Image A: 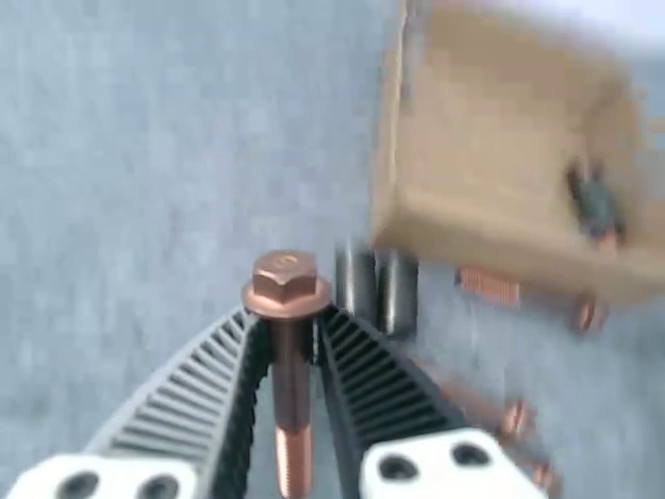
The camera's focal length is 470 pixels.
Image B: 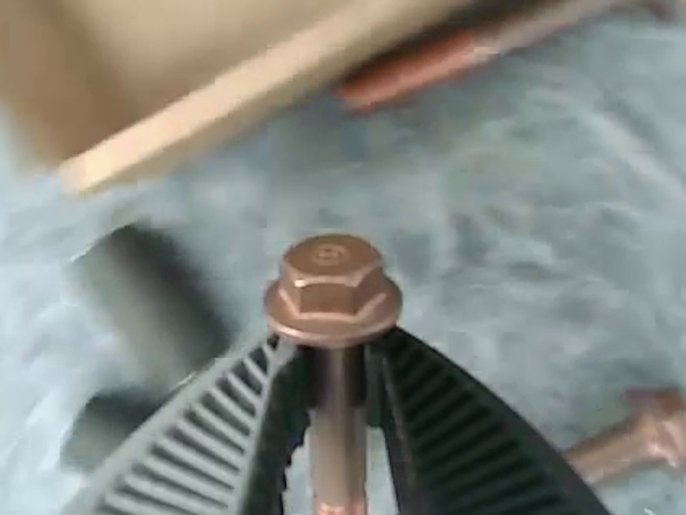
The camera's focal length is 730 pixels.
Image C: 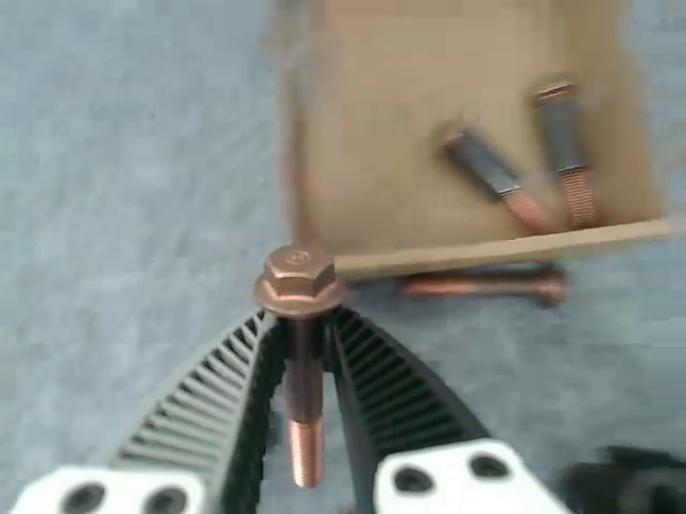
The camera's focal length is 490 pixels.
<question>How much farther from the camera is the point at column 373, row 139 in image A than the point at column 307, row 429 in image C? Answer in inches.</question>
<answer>4.4 inches</answer>
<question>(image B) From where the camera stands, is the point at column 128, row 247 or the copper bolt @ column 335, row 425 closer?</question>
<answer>the copper bolt @ column 335, row 425</answer>
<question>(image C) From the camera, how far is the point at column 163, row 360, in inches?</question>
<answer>8.7 inches</answer>
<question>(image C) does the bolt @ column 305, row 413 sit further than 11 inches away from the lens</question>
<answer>no</answer>
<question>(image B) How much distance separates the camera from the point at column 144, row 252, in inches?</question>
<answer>6.4 inches</answer>
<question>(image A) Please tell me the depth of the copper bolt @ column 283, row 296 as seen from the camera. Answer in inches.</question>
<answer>4.3 inches</answer>
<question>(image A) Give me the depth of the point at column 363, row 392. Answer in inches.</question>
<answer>3.7 inches</answer>
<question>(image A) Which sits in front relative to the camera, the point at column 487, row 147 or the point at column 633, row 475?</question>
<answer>the point at column 633, row 475</answer>
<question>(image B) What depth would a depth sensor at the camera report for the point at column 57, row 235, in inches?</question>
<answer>6.6 inches</answer>
